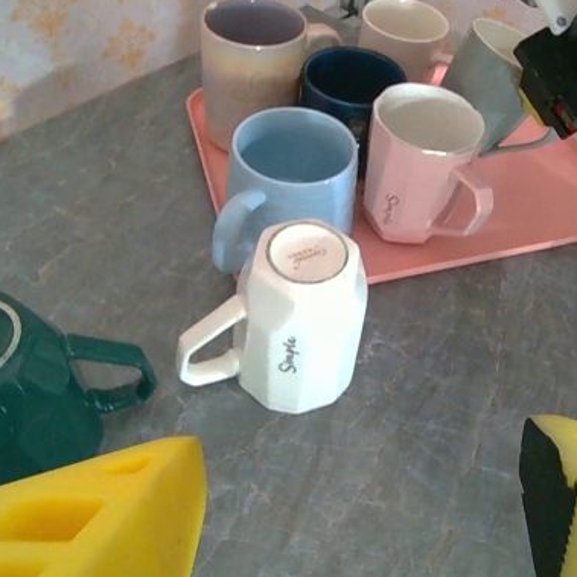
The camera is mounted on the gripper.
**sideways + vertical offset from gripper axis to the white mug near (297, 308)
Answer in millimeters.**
34 millimeters to the left, then 106 millimeters down

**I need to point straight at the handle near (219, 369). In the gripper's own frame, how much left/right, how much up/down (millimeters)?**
90 millimeters to the left, then 176 millimeters down

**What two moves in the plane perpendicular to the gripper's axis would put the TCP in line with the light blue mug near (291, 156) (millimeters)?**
56 millimeters to the left, then 85 millimeters down

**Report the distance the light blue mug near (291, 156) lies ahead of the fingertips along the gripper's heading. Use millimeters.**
About 383 millimeters

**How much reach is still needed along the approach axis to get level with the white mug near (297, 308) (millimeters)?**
About 199 millimeters

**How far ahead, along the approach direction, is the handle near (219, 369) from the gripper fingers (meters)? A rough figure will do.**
About 0.23 meters

